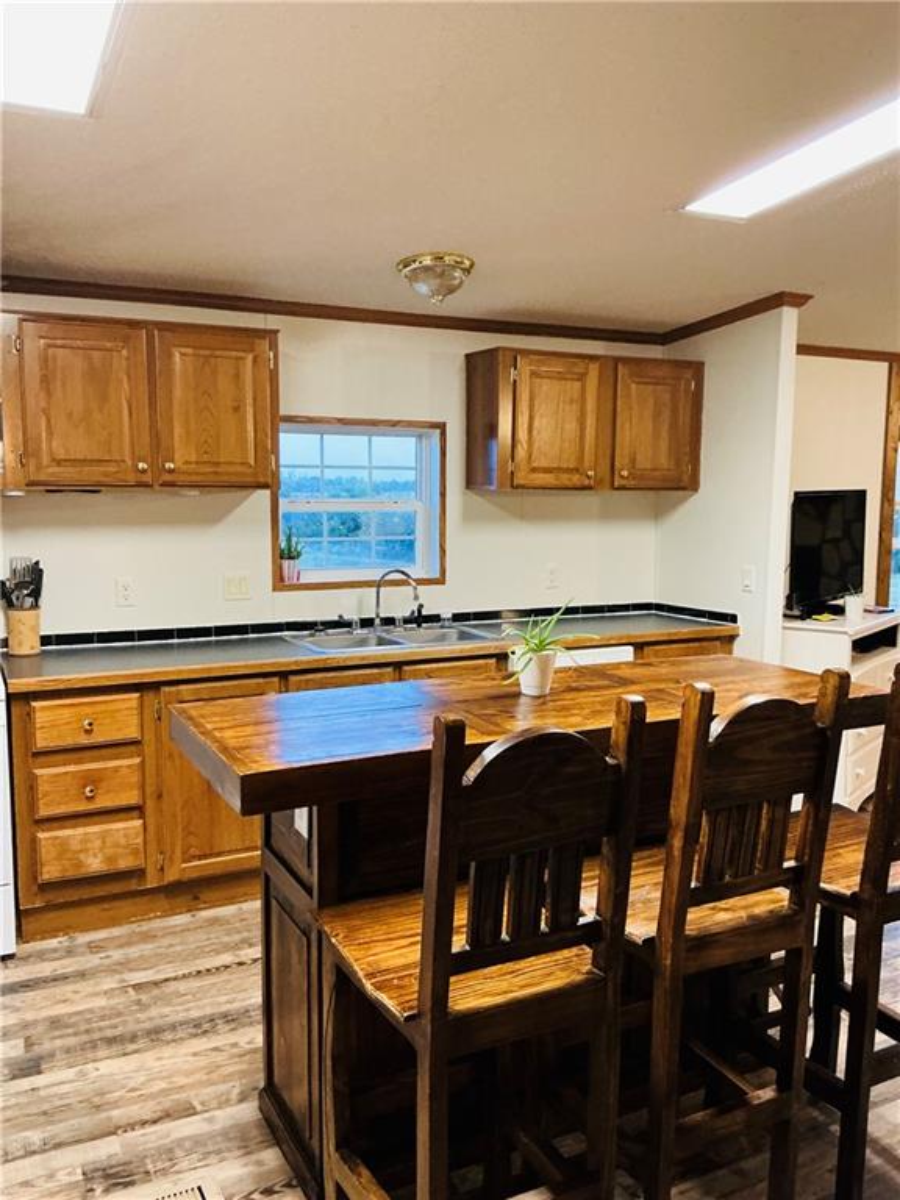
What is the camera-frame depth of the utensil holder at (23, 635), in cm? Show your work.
Edges: (23, 608), (23, 657)
Real span across the view ≈ 17.9 cm
Span in the image = 657 - 608 = 49 px
Focal length ≈ 970 px
Distance = focal length * real span / span in the image = 970 * 17.9 / 49 = 354.3 cm
